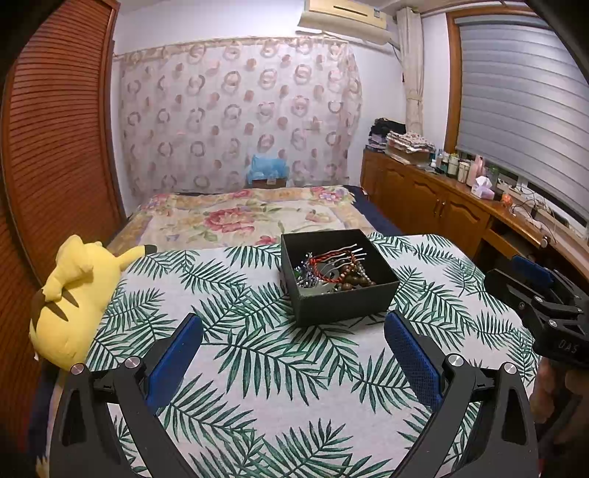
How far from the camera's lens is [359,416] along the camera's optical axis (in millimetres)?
171

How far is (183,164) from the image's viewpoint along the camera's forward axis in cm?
180.9

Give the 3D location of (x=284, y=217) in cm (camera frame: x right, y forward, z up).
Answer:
(-5.3, 116.4, 17.0)

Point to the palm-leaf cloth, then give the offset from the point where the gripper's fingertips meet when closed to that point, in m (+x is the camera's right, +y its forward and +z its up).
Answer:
[258, 353], offset (-0.040, 0.101, -0.080)

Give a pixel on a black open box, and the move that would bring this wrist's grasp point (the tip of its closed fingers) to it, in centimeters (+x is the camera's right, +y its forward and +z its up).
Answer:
[346, 305], offset (6.1, 12.3, -3.0)

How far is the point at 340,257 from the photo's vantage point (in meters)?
0.315

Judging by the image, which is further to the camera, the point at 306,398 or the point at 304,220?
the point at 304,220

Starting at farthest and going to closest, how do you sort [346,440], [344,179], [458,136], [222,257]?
[344,179]
[458,136]
[222,257]
[346,440]

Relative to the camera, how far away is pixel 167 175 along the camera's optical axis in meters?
1.819

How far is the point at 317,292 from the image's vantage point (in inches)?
11.22

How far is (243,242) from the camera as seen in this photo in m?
0.944

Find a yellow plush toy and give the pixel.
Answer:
[74,298]

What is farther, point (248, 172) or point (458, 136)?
point (248, 172)

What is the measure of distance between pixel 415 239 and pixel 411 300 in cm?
19.7

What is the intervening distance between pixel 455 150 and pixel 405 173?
0.585 meters

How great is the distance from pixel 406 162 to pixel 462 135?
0.623m

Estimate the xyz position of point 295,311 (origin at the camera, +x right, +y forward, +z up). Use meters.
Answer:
(0.001, 0.267, -0.073)

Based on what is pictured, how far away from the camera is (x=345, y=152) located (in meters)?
2.054

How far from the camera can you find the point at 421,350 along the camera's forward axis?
0.073 meters

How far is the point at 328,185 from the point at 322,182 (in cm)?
7.2

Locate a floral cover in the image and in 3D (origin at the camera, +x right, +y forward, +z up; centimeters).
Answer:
(243,217), at (-26.3, 114.7, 17.1)
